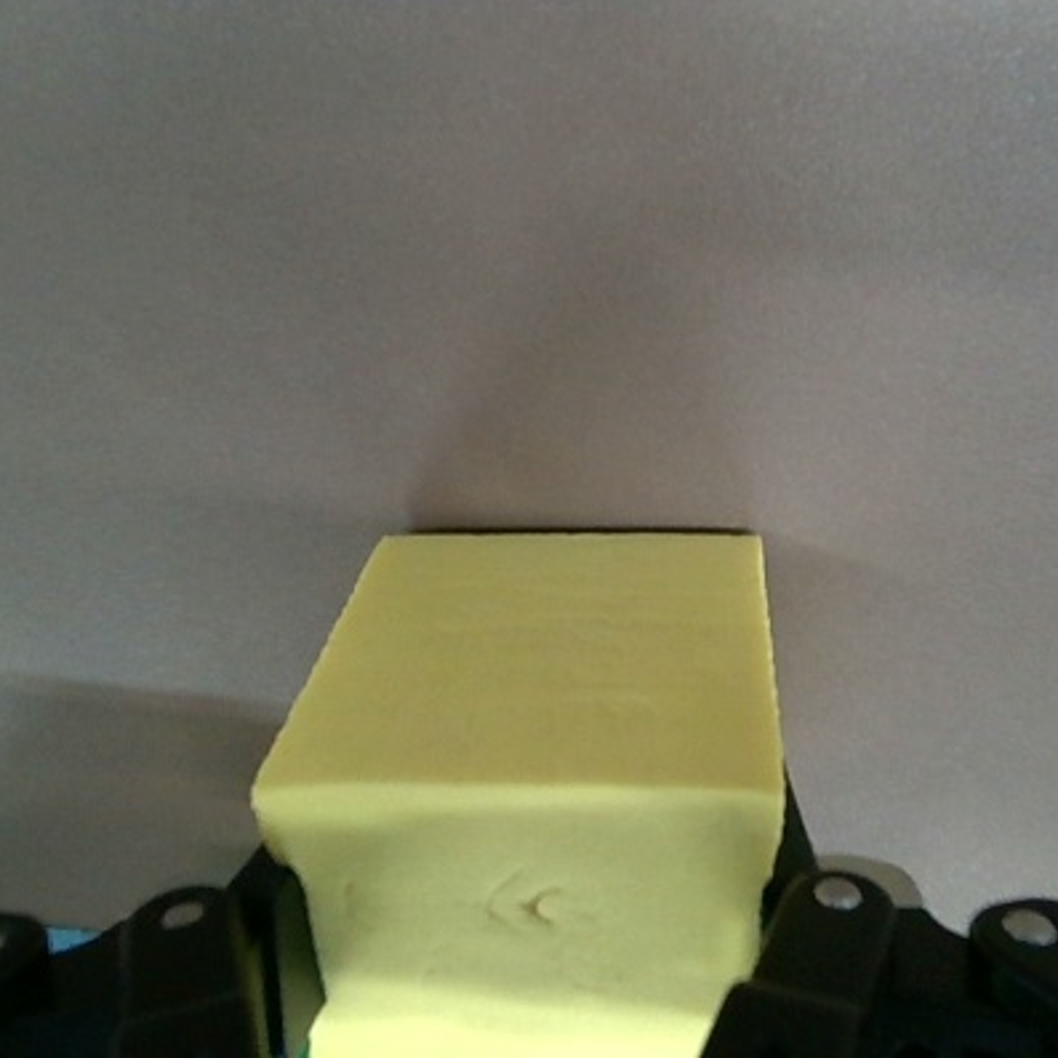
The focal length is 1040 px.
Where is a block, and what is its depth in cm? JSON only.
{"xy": [521, 790], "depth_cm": 11.7}
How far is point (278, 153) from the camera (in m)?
0.149
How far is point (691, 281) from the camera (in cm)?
15.3
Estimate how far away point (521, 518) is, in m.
0.172
